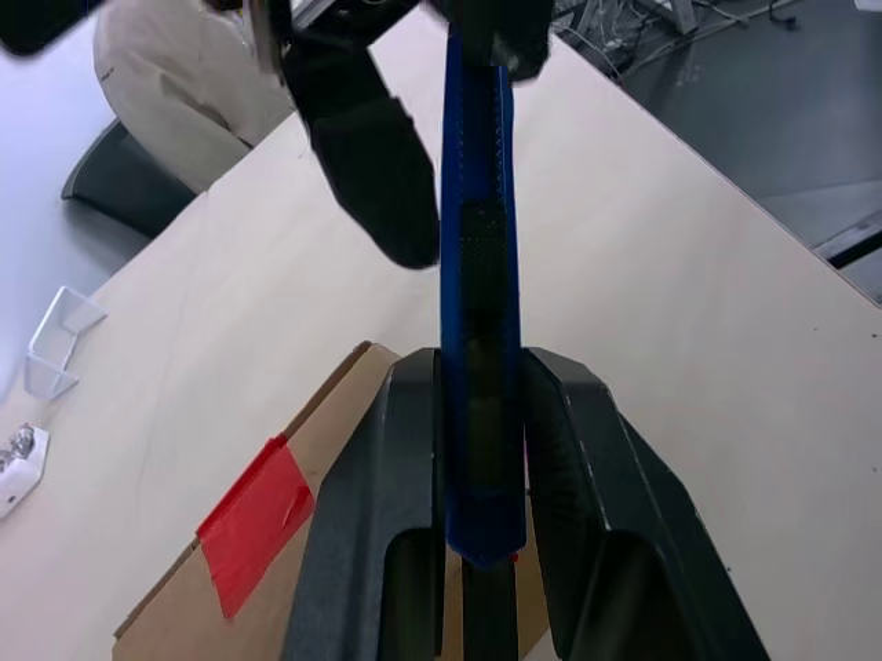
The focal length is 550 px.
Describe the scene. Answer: A dark gripper holds a long, thin blue object upright over a pale tabletop. Below it is a piece of brown cardboard with red tape on it, and a clear plastic piece lies off to the left. Beyond the table there is a grey floor with some cables.
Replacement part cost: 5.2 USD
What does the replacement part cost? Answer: 5.2 USD
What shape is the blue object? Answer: Long, thin and narrow
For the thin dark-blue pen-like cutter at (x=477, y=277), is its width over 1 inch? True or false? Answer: False
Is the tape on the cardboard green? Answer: No, the tape on the cardboard is red.
